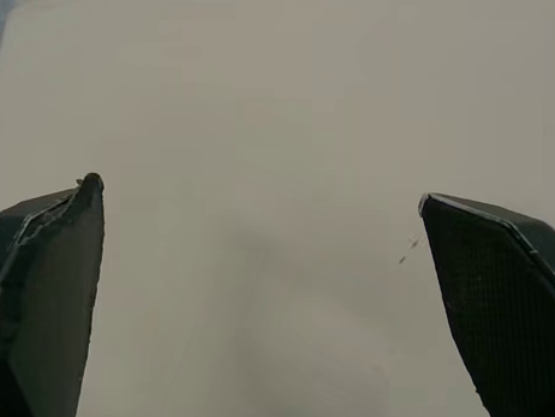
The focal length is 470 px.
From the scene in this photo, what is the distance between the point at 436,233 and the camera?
0.10m

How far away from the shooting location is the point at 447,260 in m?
0.09

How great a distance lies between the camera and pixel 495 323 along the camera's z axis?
7.7cm

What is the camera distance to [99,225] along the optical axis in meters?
0.09

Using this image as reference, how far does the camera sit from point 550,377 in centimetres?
6.6

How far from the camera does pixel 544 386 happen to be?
0.219 feet
